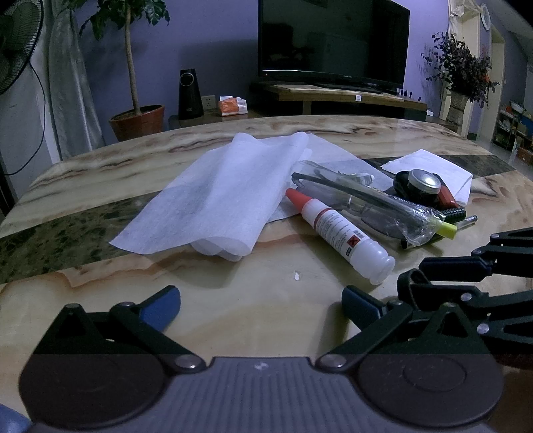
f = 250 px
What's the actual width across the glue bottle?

2 cm.

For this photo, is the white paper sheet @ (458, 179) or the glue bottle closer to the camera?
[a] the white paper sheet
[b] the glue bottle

b

